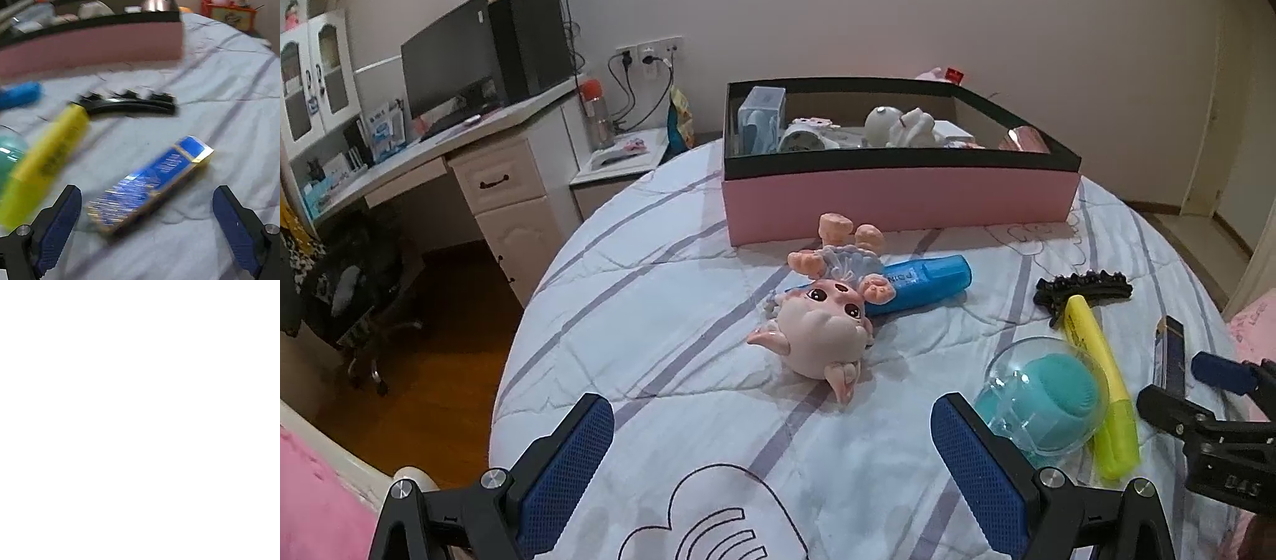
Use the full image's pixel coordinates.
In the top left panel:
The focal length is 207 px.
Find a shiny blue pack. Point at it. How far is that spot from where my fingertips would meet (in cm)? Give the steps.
Where the fingertips would meet: pixel (147, 191), depth: about 12.9 cm
Shiny blue pack: pixel (150, 183), depth: about 10.9 cm
Ahead = object depth - fingertip depth = 10.9 - 12.9 = -2.0 cm
Right of the fingertips: about 0.1 cm
Down from the fingertips: about -1.1 cm
Distance = sqrt(ahead^2 + right^2 + down^2) = sqrt((-2.0)^2 + 0.1^2 + (-1.1)^2) = 2.3 cm
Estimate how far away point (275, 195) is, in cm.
10.5
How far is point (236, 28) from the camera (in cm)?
104.5
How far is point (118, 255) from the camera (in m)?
0.092
